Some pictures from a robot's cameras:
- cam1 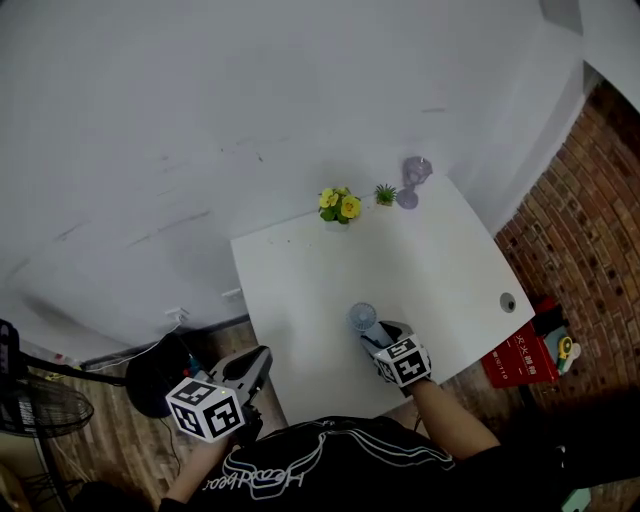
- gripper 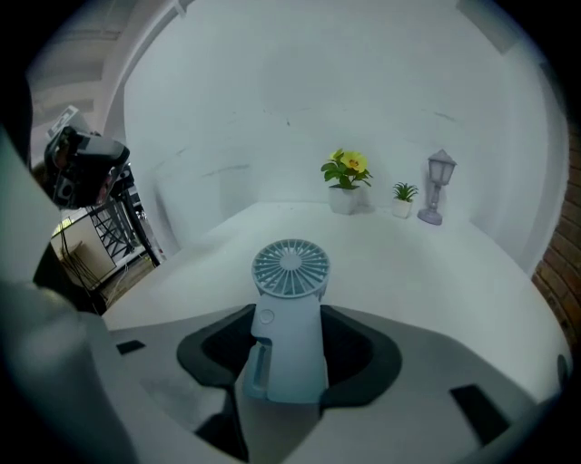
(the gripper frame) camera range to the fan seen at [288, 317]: 89 mm
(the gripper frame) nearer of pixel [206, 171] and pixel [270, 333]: Pixel [270, 333]
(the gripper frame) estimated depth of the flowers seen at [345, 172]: 267 mm
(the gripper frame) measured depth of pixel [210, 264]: 211 mm
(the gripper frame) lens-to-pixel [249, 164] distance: 450 mm
